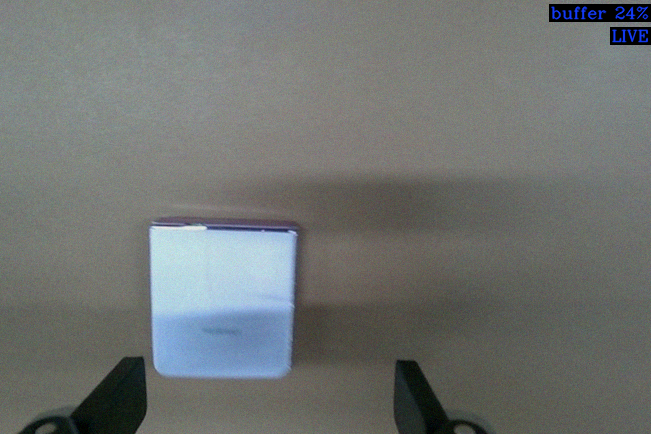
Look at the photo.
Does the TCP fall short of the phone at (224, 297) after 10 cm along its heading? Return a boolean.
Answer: False
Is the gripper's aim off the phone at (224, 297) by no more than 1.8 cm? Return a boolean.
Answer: False
